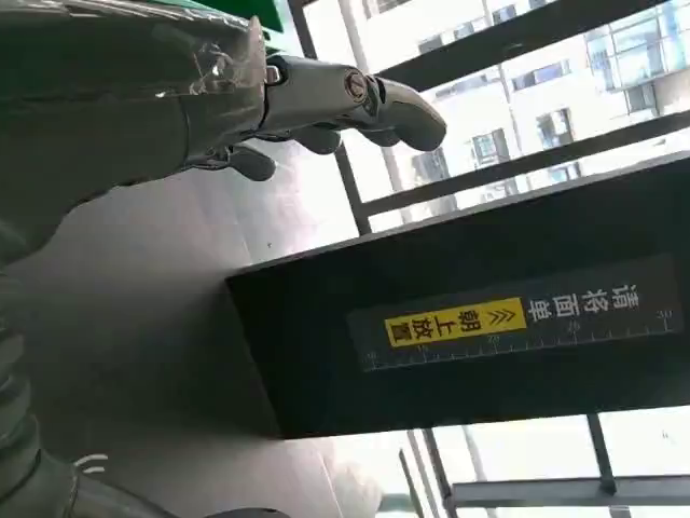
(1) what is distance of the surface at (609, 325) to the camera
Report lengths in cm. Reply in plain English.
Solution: Depth: 28.9 cm.
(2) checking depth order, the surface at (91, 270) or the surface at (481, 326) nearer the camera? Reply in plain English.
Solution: The surface at (91, 270), I think.
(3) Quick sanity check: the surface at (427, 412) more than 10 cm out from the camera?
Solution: Yes.
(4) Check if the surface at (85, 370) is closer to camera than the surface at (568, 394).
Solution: Yes.
